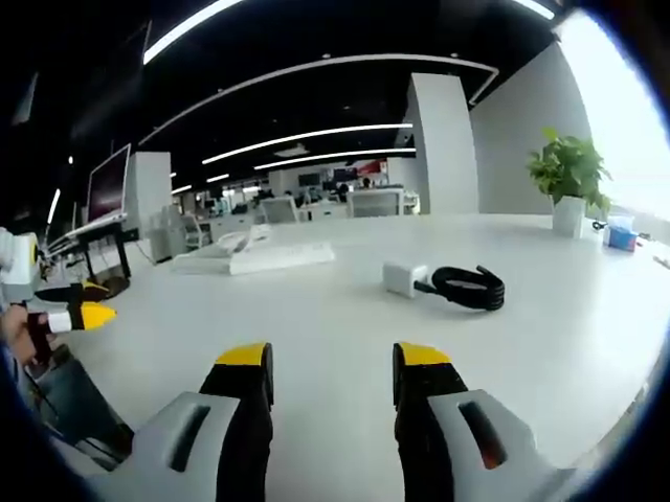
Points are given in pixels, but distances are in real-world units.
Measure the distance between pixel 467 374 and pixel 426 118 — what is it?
318.1 cm

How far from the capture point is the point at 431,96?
2343mm

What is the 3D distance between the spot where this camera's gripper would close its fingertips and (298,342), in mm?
87

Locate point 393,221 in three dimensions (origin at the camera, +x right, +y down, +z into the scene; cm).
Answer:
(25.4, -12.6, 91.9)

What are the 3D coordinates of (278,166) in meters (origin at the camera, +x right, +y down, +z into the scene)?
(-1.339, -2.068, 5.093)

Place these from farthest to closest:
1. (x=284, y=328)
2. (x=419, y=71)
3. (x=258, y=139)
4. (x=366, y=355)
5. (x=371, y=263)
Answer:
1. (x=258, y=139)
2. (x=419, y=71)
3. (x=371, y=263)
4. (x=284, y=328)
5. (x=366, y=355)

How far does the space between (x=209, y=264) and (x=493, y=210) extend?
3506 mm

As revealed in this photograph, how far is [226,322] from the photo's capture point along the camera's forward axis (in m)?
0.235

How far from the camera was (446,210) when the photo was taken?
2.587 metres

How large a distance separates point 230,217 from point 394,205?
2.211 metres

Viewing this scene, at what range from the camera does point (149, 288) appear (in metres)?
0.358

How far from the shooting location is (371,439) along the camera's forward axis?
0.086 meters

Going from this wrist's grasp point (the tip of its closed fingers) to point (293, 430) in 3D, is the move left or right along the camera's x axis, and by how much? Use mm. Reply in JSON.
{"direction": "left", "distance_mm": 35}

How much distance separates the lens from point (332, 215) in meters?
2.509

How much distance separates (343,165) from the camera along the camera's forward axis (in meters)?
5.251

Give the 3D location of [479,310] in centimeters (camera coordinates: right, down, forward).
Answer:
(16.4, 6.7, 20.4)

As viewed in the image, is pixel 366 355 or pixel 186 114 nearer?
pixel 366 355

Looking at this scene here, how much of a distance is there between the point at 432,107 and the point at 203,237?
3.788m

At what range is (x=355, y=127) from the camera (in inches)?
163.42

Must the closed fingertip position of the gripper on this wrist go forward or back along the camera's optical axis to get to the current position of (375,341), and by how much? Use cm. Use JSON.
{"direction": "forward", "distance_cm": 6.0}

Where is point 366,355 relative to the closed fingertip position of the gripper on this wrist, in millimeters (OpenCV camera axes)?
(17, 32, 42)

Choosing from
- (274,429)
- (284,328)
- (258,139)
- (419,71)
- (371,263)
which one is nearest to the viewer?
(274,429)

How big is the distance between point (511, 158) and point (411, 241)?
2808mm

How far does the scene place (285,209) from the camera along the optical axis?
249.3cm

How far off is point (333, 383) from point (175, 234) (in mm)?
3996

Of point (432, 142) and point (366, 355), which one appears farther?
point (432, 142)

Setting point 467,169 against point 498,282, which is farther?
point 467,169
